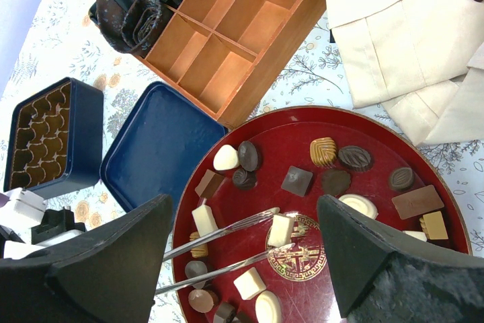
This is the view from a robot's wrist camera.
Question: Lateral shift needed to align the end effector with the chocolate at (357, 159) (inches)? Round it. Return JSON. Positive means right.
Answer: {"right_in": 4}

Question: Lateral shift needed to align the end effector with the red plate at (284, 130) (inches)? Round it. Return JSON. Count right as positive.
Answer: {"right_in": 2}

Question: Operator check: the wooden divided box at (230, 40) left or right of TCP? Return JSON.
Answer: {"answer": "left"}

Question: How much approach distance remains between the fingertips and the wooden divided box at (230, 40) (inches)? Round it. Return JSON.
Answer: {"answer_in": 10}

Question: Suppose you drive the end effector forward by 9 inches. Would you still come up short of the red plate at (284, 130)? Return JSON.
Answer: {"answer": false}

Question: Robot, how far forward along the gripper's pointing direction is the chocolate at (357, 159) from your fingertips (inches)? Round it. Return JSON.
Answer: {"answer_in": 4}

